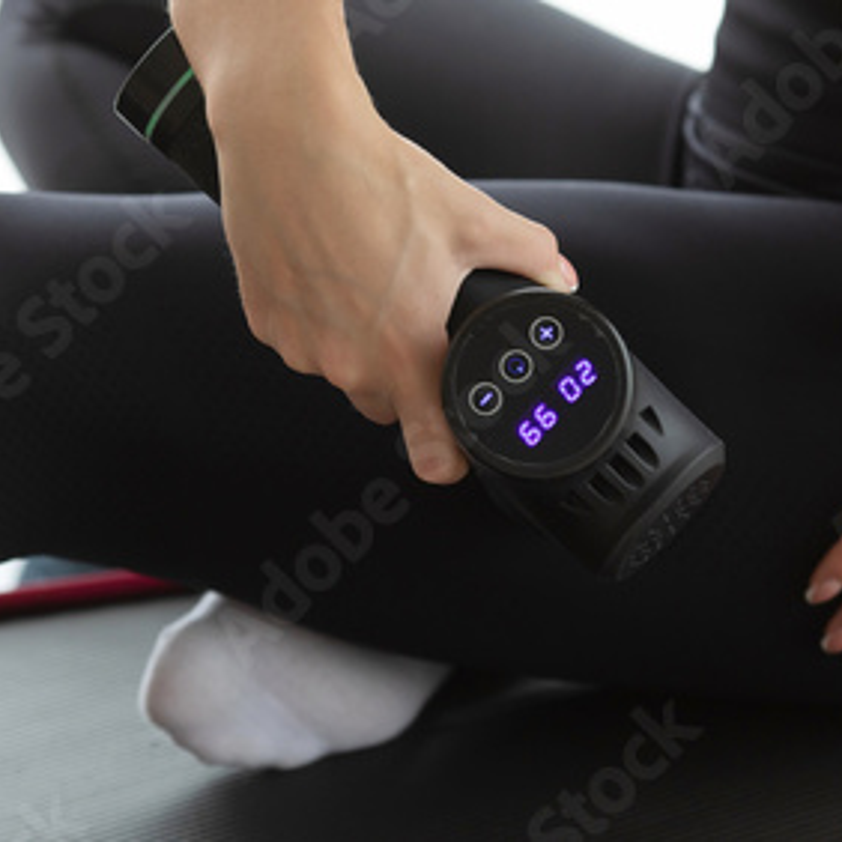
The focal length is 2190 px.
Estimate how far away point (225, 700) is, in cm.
78.2
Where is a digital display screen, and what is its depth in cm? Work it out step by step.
Position in the image: (538, 383)
Edge pixels: (458, 425), (622, 344)
Span in the image = sqrt((622 - 458)^2 + (425 - 344)^2) = 183 px
Physical span: about 5.2 cm
Distance = focal length * physical span / span in the image = 2190 * 5.2 / 183 = 62.2 cm
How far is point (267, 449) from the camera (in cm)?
67.7
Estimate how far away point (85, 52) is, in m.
0.891
